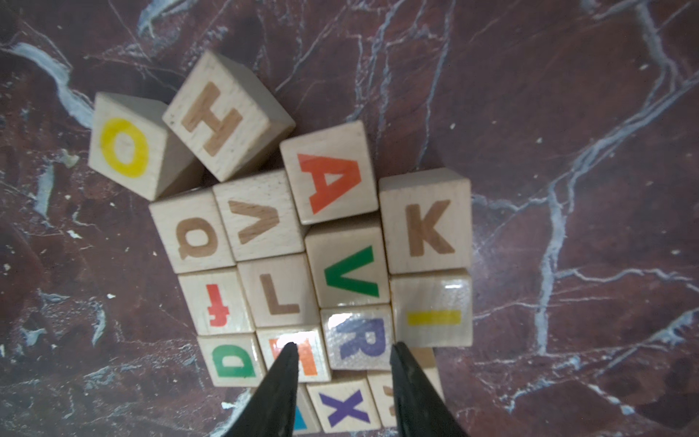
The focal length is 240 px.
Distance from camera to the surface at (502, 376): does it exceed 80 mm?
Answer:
yes
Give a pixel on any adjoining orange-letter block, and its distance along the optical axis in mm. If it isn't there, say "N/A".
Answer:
(314, 359), 110 mm
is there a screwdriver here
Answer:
no
